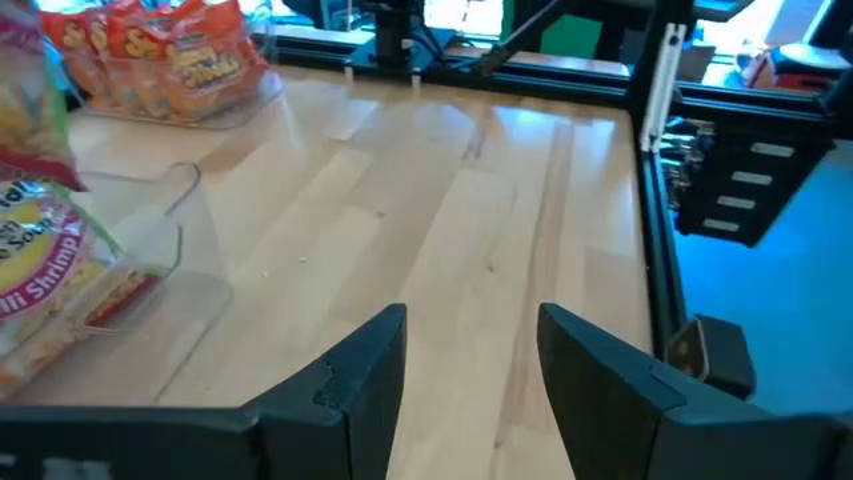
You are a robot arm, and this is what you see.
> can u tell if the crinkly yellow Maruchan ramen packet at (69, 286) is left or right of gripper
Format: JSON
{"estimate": "left"}
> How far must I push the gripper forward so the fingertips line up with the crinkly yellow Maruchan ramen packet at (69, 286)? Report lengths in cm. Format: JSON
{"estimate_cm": 15.2}
